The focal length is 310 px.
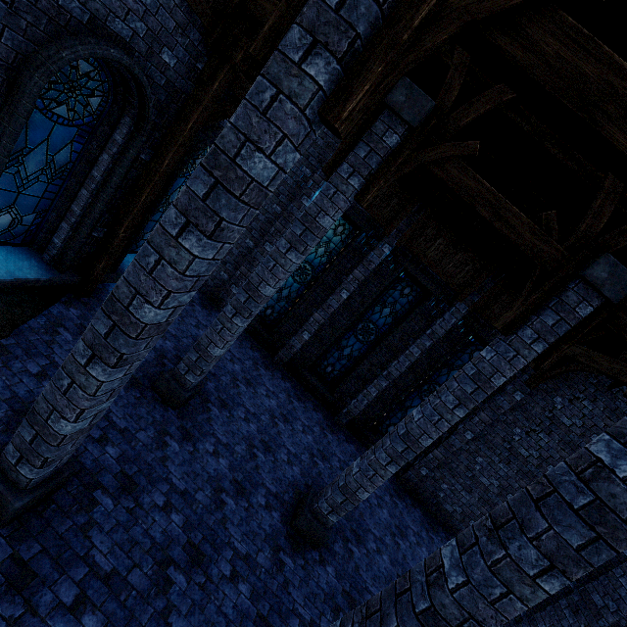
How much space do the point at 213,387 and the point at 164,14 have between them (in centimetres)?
712

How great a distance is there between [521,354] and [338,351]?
21.6 ft

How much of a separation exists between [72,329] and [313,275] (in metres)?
6.90

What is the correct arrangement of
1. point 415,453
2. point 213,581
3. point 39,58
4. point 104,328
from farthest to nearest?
1. point 415,453
2. point 213,581
3. point 39,58
4. point 104,328

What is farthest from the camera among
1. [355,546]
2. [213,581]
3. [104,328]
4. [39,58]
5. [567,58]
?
[355,546]

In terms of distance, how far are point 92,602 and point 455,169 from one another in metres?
7.58

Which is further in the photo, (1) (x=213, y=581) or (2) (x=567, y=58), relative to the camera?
(1) (x=213, y=581)

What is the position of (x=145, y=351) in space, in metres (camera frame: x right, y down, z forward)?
(-1.76, 0.40, 3.29)

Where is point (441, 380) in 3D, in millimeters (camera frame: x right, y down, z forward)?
(4282, 2248, 10500)

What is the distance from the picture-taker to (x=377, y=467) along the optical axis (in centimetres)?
585

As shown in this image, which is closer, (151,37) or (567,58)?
(567,58)

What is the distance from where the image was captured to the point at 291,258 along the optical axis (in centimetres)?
561

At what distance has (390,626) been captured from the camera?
287cm

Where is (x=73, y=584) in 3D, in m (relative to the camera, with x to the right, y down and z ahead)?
(-2.78, 3.15, 3.64)

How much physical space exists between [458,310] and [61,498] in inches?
387

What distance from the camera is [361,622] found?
3141 mm

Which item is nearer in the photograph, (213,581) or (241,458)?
(213,581)

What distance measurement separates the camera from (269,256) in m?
5.70

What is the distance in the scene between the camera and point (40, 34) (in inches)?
149

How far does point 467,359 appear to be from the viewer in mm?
10219

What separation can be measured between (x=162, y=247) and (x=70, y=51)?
3432mm

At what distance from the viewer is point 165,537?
465 centimetres

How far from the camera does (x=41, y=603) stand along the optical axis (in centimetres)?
336
